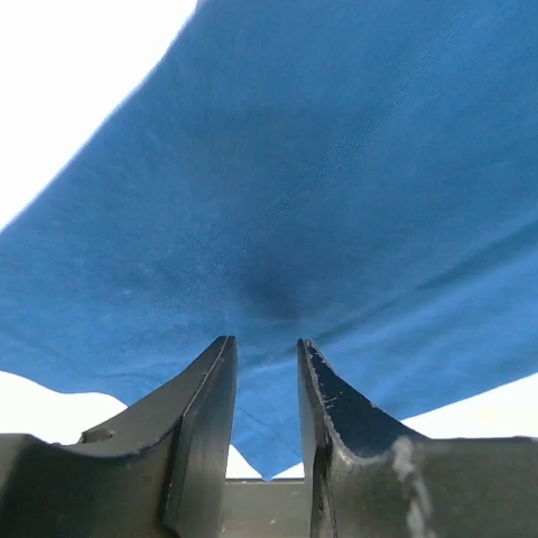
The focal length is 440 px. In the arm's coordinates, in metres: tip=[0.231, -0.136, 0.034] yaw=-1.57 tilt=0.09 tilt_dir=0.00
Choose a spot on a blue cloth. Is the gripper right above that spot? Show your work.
Blue cloth: pixel (372, 168)
Where the gripper would land: (267, 305)
Error right in the picture ≈ 0.031 m
Error up in the picture ≈ 0.056 m
Picture right, in the arm's axes = (cos(yaw), sin(yaw)) = (cos(-1.57), sin(-1.57)) = (0.001, -1.000)
Picture up, in the arm's axes = (-sin(yaw), cos(yaw)) = (1.000, 0.001)
Move = error right · picture right + error up · picture up = 0.031 · (0.001, -1.000) + 0.056 · (1.000, 0.001) = (0.056, -0.031) m
New position = tip + move = (0.231, -0.136) + (0.056, -0.031) = (0.287, -0.167) m
Distance to move = √(0.056² + (-0.031)²) = 0.064 m
Lined up (within 0.02 m)? 0.064 ≥ 0.02, so no
